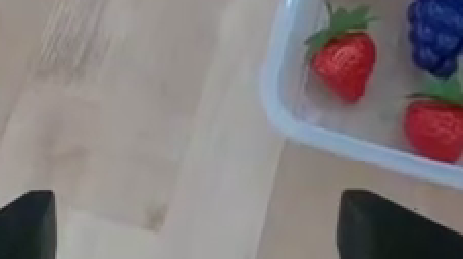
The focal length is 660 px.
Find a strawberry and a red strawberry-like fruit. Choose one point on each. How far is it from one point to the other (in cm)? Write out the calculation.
Strawberry: at (343, 49), depth ≈ 31.7 cm
Red strawberry-like fruit: at (443, 125), depth ≈ 29.8 cm
Offset across the image ≈ 5.3 cm
Depth offset = 31.7 − 29.8 = 1.9 cm
Straight-line distance = √(offset across the image² + depth offset²) = √(5.3² + 1.9²) = 5.6 cm
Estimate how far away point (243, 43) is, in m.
0.356
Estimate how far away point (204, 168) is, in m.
0.334
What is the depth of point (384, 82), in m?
0.337
